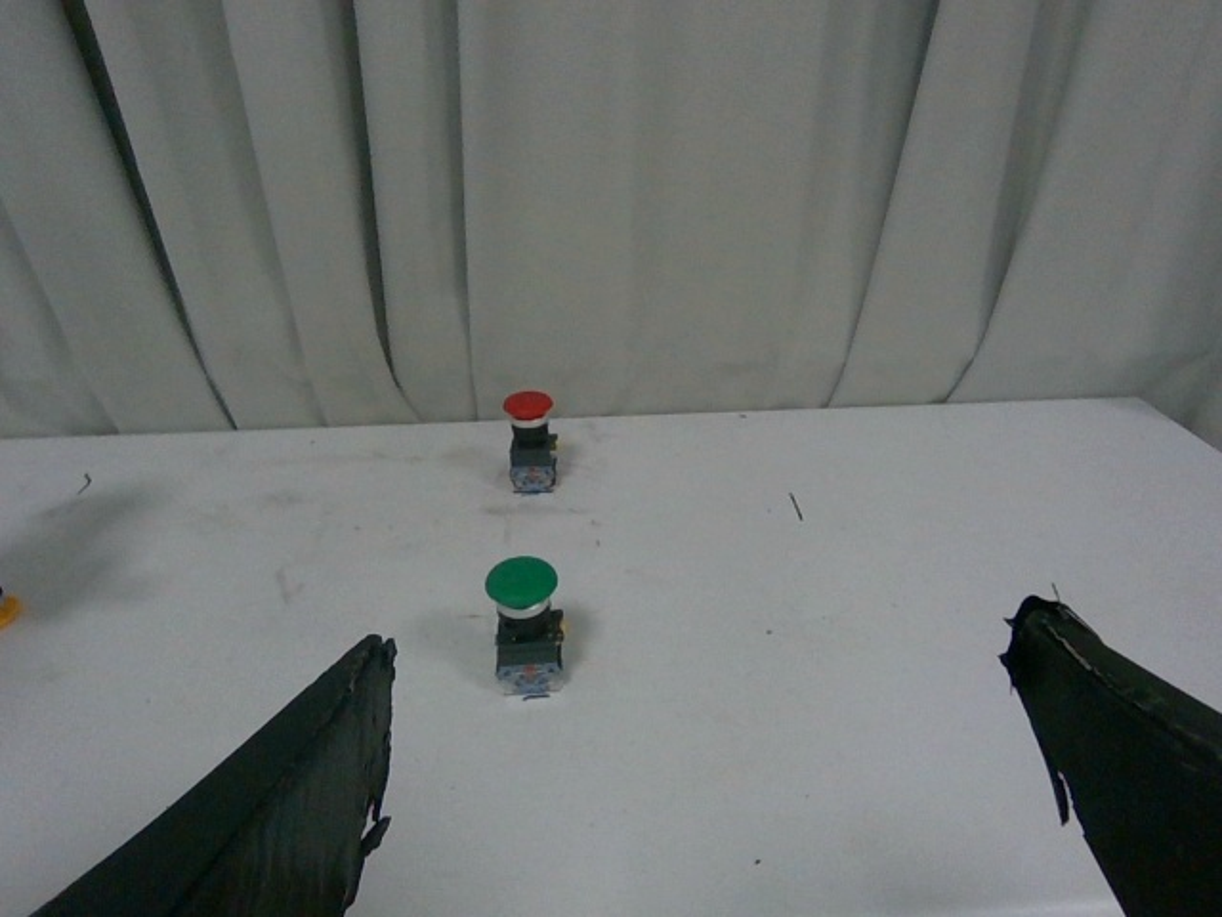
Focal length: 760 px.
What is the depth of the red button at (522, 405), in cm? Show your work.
Physical size: about 3.7 cm
Endpoints: (505, 409), (552, 401)
Size in pixels = sqrt((552 - 505)^2 + (409 - 401)^2) = 48 px
Depth = focal length * physical size / size in pixels = 760 * 3.7 / 48 = 58.6 cm
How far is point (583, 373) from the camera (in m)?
0.69
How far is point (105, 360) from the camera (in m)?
0.65
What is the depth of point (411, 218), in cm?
58.8
